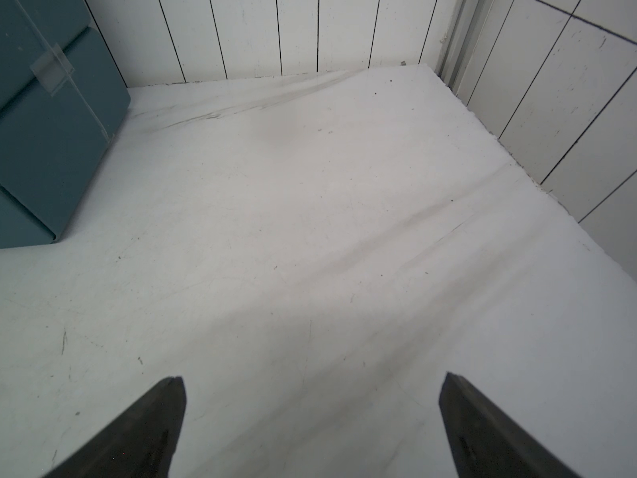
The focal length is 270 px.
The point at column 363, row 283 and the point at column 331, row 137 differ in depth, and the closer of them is the point at column 363, row 283.
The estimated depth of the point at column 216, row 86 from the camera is 14.4 inches.
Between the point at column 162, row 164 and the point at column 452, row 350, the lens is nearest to the point at column 452, row 350.
